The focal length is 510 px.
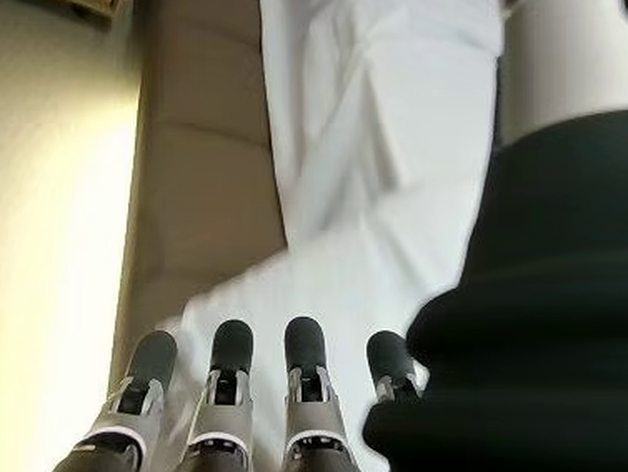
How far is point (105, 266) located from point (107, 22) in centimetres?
48.2

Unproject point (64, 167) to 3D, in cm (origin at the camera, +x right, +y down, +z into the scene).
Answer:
(-36.8, -10.1, 71.6)

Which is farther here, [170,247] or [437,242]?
[170,247]

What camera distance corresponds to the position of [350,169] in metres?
0.523

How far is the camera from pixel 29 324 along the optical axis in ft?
1.972

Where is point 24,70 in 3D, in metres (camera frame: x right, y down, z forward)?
(-0.457, -0.262, 0.754)

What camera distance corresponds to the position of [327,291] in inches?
13.67

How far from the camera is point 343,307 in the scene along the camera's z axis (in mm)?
339

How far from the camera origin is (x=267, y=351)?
0.331 m

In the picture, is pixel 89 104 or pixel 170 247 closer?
pixel 170 247

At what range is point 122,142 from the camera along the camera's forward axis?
2.564 feet

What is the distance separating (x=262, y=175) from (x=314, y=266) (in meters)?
0.276

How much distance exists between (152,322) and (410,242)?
0.243m

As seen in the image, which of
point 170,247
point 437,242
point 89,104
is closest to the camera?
point 437,242

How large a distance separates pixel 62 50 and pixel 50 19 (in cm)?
7.1

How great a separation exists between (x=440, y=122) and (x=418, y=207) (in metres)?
0.210

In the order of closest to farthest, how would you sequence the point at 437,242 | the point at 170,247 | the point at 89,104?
the point at 437,242 < the point at 170,247 < the point at 89,104

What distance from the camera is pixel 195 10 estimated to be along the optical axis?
2.356ft

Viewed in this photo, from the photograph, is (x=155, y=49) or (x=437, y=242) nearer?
(x=437, y=242)

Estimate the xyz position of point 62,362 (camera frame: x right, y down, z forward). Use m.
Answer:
(-0.304, 0.153, 0.600)

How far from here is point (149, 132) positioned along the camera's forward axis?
0.581 m

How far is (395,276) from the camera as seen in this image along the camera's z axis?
348mm

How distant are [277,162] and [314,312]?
0.311 meters
